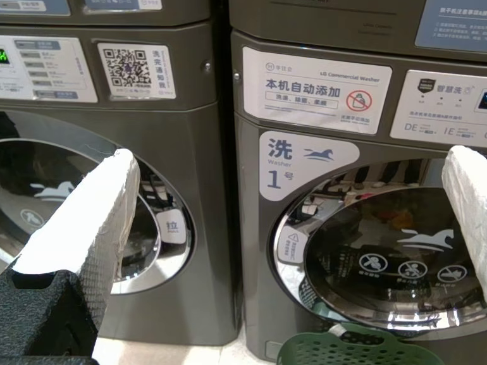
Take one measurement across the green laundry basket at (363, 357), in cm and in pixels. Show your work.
Actual size ≈ 35.9 cm
Edge pixels: (277, 359), (437, 357)
Size in the image = √((437 - 277)² + (359 - 357)²) = 160 px
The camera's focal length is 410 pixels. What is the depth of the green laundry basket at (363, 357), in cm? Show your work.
Depth = focal length · actual size / size in the image = 410 · 35.9 / 160 = 92.0 cm
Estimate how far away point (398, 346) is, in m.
0.929
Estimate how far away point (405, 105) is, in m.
0.534
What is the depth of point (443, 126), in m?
0.546
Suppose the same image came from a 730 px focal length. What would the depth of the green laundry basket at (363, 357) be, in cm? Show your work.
Depth = focal length · actual size / size in the image = 730 · 35.9 / 160 = 163.8 cm
